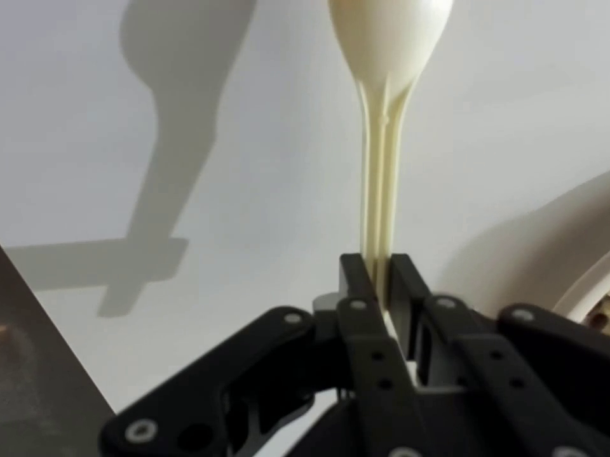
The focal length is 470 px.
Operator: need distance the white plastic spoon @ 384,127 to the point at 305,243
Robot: 7.4 cm
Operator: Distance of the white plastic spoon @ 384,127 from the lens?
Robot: 14.5 cm
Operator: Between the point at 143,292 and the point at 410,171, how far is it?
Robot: 13.0 cm
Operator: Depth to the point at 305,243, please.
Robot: 20.5 cm
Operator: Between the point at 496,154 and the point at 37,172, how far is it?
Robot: 18.0 cm
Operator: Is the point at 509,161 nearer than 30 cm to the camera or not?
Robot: Yes
